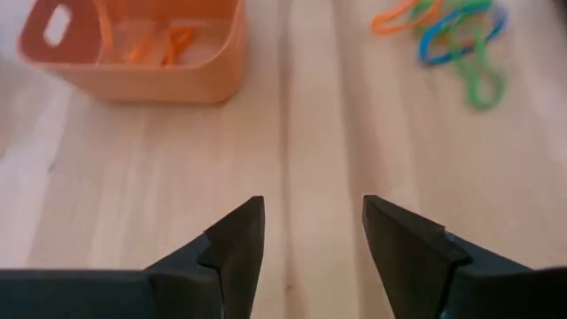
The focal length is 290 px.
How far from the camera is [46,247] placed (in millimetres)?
206

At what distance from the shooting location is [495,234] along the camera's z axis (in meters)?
0.183

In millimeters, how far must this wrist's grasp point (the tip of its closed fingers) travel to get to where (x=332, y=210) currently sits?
91

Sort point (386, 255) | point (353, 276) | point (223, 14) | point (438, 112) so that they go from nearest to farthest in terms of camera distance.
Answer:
point (386, 255)
point (353, 276)
point (438, 112)
point (223, 14)

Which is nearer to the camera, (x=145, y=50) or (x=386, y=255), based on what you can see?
(x=386, y=255)

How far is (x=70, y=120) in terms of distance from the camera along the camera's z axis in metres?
0.241

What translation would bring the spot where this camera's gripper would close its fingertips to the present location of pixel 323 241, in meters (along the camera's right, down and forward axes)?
(0.015, 0.033, 0.081)

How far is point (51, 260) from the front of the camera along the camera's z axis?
0.202 m

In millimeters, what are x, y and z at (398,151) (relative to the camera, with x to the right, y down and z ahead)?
(81, -8, 207)

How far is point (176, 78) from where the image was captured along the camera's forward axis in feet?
0.617

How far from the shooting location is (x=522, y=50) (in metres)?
0.225

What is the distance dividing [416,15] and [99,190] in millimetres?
294

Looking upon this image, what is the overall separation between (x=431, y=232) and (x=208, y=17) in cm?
25.4

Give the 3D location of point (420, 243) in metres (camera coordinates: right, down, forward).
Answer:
(0.032, 0.019, 0.069)

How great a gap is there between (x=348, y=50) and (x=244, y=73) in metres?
0.089

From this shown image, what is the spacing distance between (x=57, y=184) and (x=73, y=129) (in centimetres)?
4.7

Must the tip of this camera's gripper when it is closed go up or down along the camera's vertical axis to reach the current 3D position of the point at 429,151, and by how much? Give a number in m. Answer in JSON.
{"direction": "up", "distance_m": 0.027}

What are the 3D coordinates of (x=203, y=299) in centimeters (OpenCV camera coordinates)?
(-1.5, 2.4, 5.0)

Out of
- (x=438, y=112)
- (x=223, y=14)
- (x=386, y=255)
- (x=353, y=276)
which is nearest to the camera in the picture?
(x=386, y=255)

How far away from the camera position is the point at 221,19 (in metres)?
0.252

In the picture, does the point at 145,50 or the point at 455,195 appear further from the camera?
the point at 145,50

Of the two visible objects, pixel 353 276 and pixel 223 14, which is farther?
pixel 223 14

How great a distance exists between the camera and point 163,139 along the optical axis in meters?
0.227

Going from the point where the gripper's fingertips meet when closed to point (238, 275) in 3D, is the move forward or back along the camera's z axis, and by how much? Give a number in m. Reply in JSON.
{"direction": "back", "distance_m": 0.037}

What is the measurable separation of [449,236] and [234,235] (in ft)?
0.178

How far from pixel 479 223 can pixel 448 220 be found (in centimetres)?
1.9

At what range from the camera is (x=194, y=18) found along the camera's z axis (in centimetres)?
25.4
